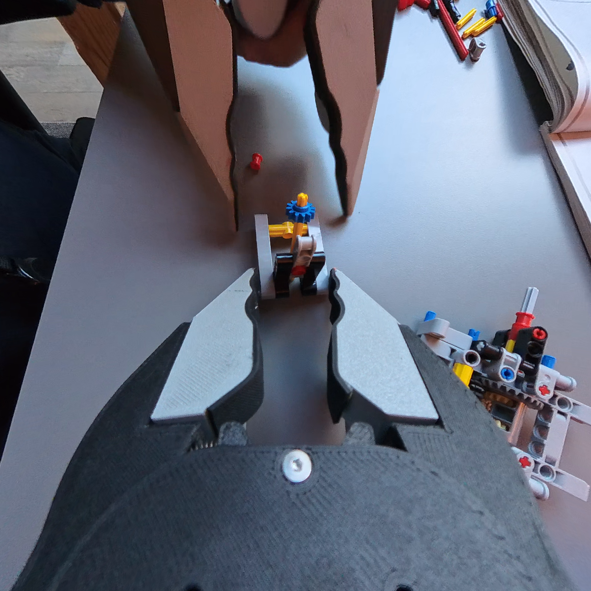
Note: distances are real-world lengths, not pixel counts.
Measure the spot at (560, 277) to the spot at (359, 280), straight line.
12.3 centimetres
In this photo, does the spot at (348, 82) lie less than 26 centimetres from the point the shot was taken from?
yes
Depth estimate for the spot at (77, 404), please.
13.9 centimetres
